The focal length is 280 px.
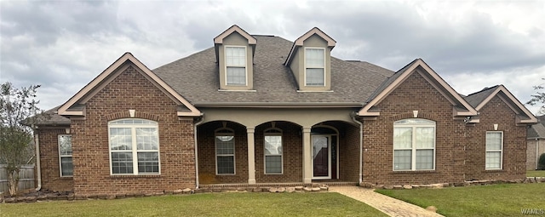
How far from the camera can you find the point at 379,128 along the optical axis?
10062 millimetres

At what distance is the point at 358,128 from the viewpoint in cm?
1034

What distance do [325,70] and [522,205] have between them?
705 centimetres

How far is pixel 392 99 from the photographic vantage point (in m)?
10.1

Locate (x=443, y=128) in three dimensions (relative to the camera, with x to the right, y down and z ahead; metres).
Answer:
(6.24, 0.72, 10.20)

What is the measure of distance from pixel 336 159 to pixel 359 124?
2552 millimetres

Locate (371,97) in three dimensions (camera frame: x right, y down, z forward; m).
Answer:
(3.68, -0.41, 10.36)

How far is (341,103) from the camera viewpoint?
10078 millimetres

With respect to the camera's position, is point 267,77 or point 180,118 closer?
point 180,118

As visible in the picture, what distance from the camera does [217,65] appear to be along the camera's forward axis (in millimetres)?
12359

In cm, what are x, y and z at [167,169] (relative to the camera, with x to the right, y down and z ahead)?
(-349, 204, 927)

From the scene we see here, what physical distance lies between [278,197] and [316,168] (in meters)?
4.43

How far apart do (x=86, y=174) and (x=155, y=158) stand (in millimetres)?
2126

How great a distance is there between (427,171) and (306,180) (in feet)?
14.7

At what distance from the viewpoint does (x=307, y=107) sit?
10.1 m

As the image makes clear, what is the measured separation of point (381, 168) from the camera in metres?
10.1

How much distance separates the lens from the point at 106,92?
8.96 meters

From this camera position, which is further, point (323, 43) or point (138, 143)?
point (323, 43)

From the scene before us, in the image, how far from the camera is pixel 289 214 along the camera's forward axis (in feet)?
20.0

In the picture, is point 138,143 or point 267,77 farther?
point 267,77

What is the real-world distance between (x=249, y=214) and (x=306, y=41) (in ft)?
23.7
